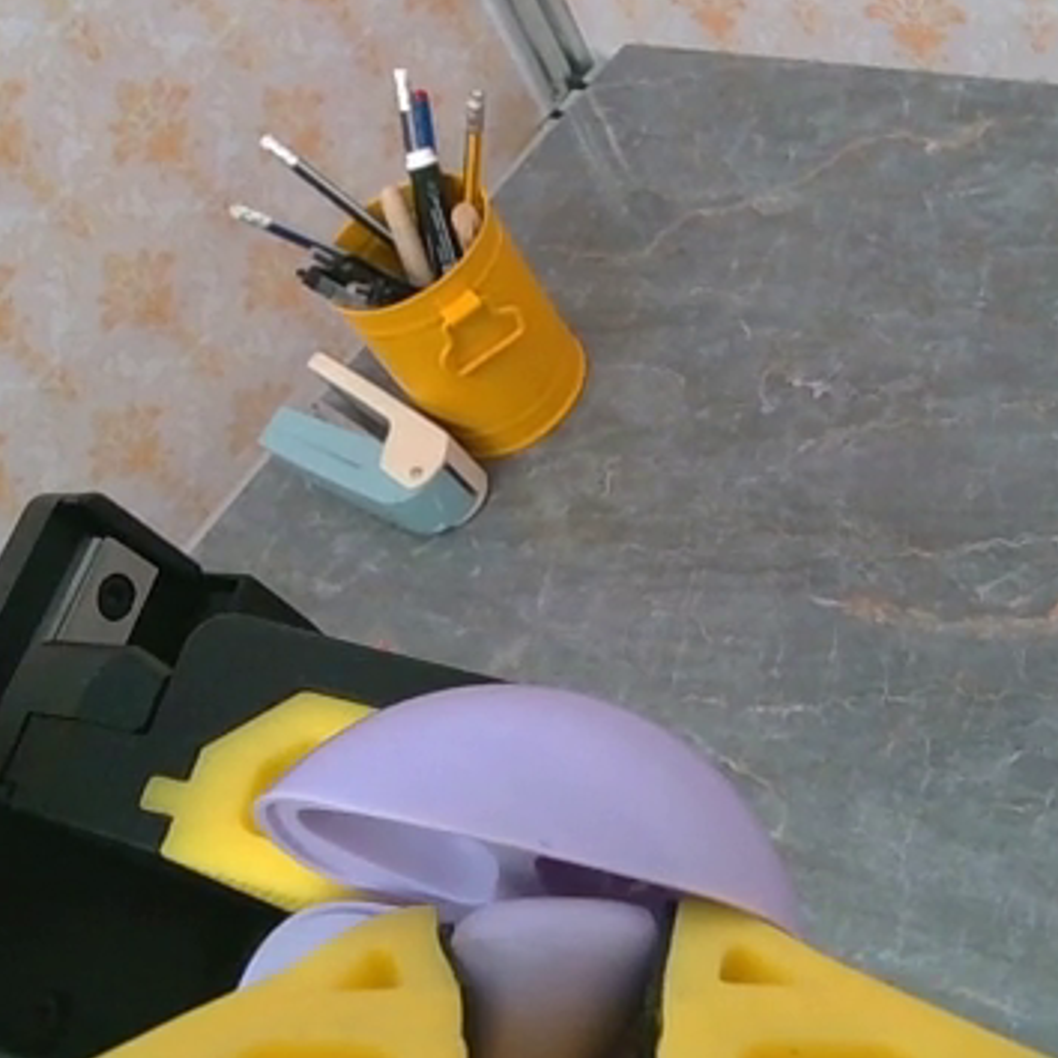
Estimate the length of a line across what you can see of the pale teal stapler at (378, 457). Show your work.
Actual size ≈ 5.7 cm
Opposite edges: (352, 501), (410, 407)
Apparent size = √((410 − 352)² + (501 − 407)²) = 110 px
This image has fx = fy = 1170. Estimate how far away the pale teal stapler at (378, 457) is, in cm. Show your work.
Depth = focal length × actual size ÷ apparent size = 1170 × 5.7 ÷ 110 = 60.6 cm
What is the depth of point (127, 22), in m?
0.635
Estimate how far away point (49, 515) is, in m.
0.147
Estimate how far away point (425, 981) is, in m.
0.078
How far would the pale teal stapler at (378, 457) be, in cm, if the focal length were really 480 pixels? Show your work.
Depth = focal length × actual size ÷ apparent size = 480 × 5.7 ÷ 110 = 24.9 cm
